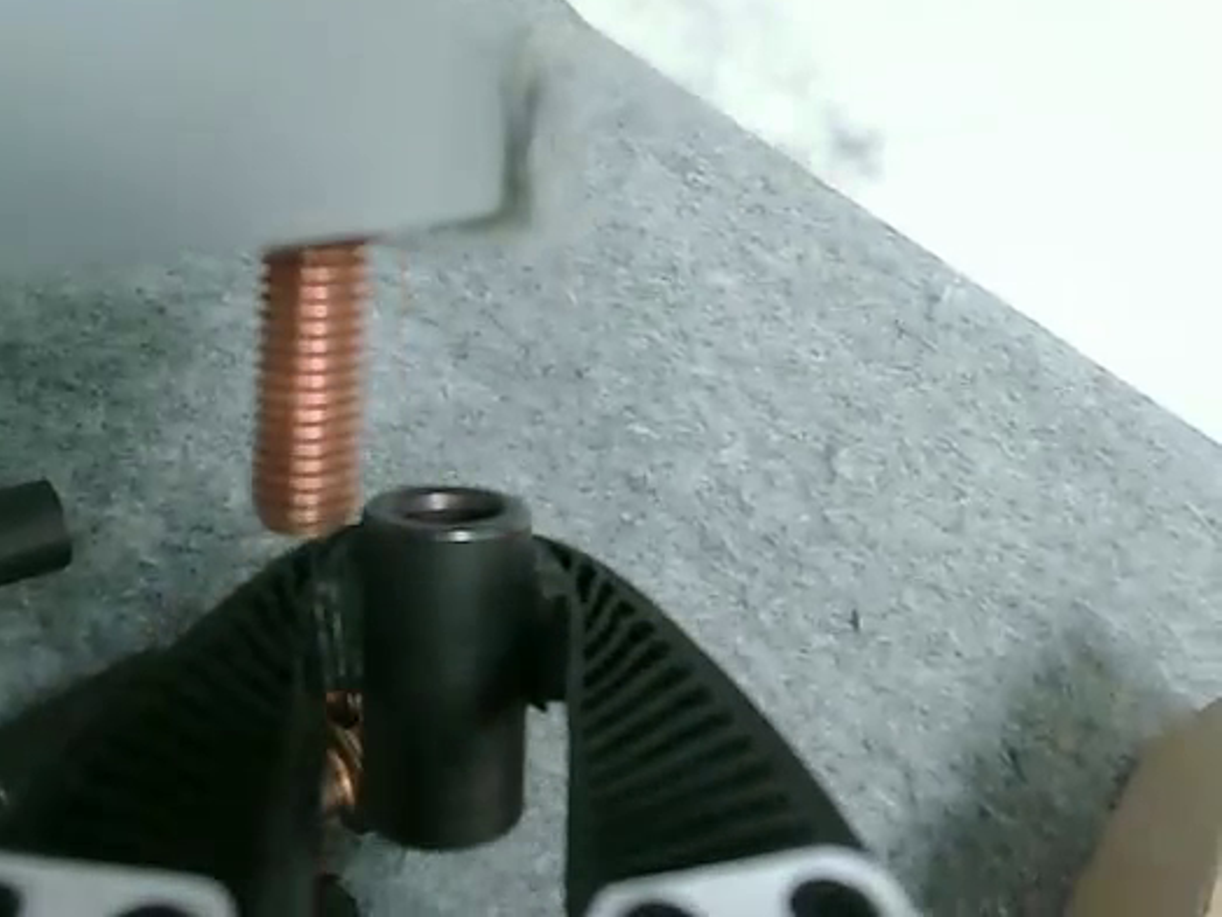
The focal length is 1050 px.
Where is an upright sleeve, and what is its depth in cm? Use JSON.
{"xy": [441, 649], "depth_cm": 10.9}
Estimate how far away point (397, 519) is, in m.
0.11
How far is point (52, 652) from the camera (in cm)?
19.0
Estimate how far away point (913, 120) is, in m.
0.41
